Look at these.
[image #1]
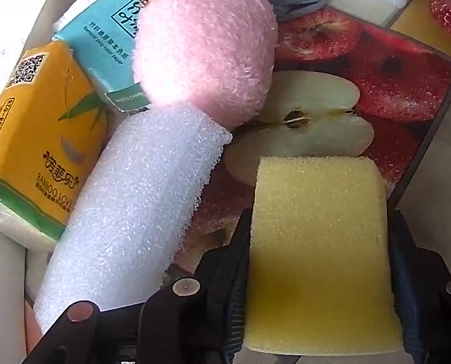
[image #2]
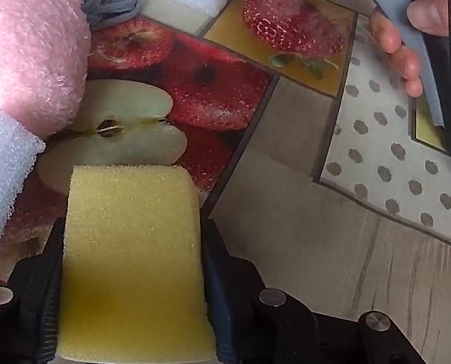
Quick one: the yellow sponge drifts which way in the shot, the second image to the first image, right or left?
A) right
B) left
A) right
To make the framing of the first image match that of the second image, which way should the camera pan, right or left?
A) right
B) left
A) right
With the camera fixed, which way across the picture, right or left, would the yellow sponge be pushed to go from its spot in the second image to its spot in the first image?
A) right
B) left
A) right
